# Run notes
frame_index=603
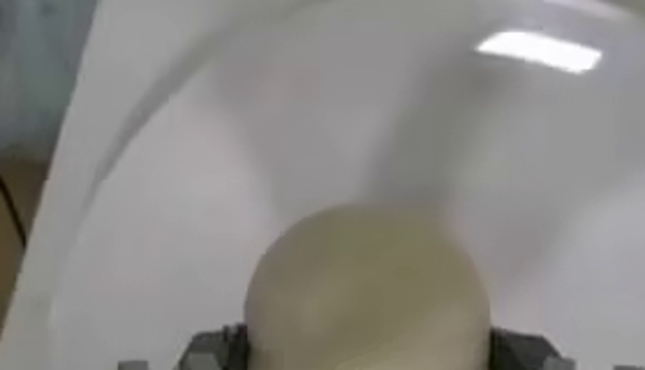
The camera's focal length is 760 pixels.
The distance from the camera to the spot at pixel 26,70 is 873 mm.
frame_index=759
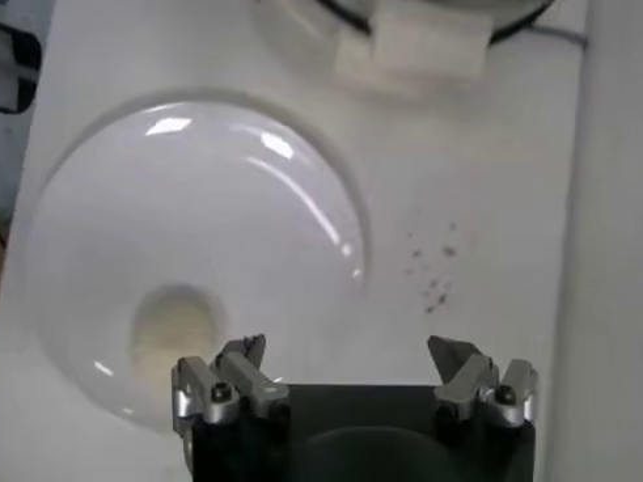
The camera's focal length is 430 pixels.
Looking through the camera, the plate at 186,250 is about 435 mm away.
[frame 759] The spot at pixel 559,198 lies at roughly 518 mm from the camera.
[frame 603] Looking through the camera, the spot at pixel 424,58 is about 297 mm away.
